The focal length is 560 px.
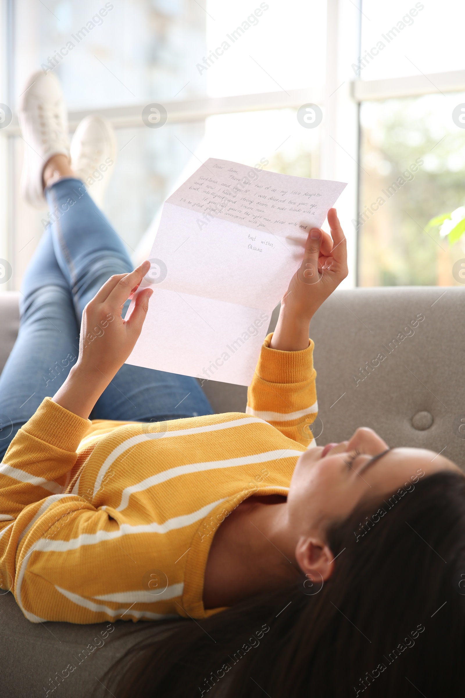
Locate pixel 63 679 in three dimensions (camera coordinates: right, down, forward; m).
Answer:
(-0.18, 0.36, 0.60)

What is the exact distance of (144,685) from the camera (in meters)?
0.55

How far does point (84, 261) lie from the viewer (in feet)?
4.12

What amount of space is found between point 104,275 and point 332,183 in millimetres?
614

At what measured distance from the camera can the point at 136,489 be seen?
707 mm

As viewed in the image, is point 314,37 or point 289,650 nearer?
point 289,650

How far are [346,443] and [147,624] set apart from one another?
0.31 metres

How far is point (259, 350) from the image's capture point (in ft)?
2.97

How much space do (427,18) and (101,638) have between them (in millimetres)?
2072

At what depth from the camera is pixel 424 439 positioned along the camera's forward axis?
1073 mm

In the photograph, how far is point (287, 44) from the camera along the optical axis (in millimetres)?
2102

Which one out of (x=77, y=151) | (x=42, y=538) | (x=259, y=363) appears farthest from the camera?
(x=77, y=151)

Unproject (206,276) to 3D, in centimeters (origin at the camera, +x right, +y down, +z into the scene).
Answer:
(-4, -10, 81)

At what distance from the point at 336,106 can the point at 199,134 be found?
22.9 inches

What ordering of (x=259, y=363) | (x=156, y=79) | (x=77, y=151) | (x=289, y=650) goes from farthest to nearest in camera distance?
(x=156, y=79), (x=77, y=151), (x=259, y=363), (x=289, y=650)

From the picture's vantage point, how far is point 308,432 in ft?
3.27

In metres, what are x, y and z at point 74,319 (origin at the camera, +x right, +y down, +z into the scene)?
(-0.35, -0.07, 1.25)

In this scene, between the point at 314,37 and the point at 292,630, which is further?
the point at 314,37

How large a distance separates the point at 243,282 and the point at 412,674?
1.73 ft

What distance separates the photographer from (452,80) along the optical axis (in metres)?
1.84

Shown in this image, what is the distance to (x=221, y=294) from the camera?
2.74ft

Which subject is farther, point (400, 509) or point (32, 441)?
point (32, 441)

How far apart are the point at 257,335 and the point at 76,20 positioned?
2.24 meters
